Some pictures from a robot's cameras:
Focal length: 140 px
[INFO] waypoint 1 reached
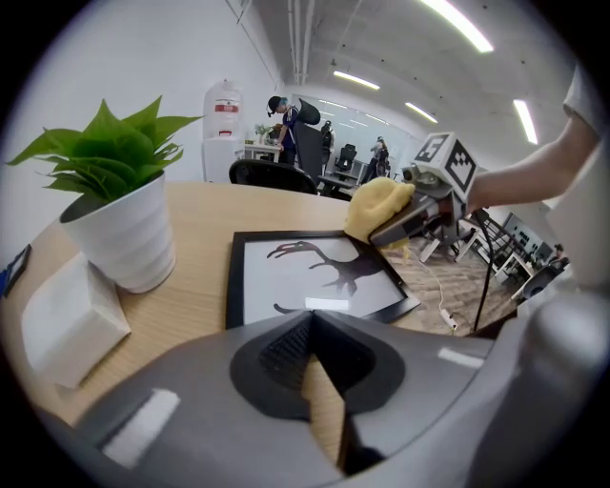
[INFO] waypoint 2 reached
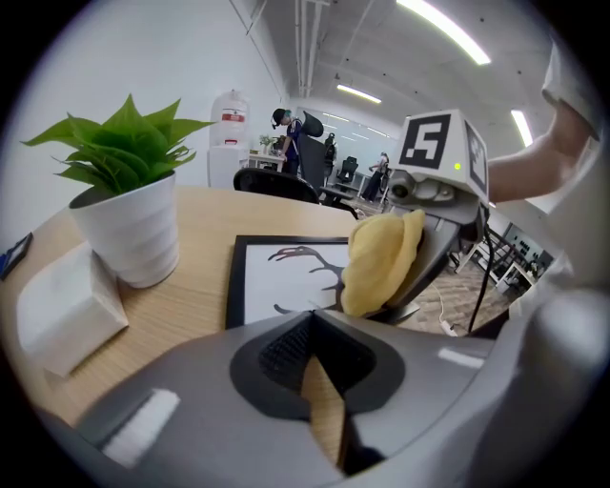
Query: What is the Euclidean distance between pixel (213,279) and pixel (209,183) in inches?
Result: 54.6
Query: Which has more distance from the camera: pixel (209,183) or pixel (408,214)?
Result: pixel (209,183)
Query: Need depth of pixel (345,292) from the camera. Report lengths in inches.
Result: 4.0
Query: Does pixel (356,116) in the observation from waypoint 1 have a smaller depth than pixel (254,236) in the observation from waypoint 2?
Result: no
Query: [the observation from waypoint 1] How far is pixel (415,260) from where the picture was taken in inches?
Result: 57.2
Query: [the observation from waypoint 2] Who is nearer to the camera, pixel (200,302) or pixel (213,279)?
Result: pixel (200,302)
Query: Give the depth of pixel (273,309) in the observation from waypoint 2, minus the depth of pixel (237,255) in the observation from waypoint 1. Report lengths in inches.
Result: -1.3
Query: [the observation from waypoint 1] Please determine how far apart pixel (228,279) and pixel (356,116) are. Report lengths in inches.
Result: 196.5
